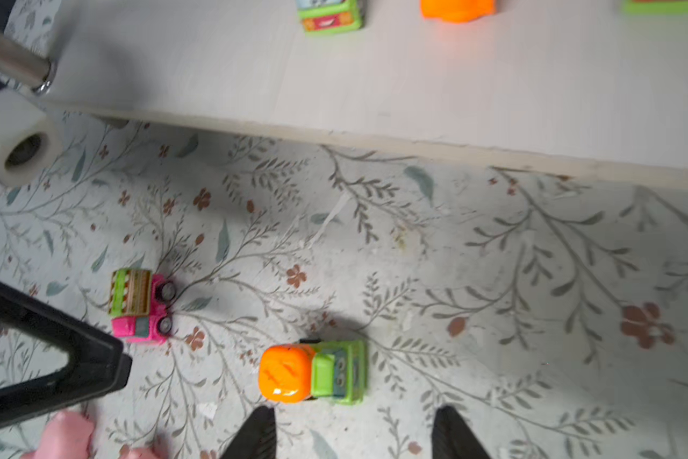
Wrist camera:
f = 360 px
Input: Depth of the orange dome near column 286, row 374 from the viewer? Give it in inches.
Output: Approx. 7 inches.
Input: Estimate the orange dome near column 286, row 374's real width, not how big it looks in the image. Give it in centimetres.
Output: Approx. 3 centimetres.
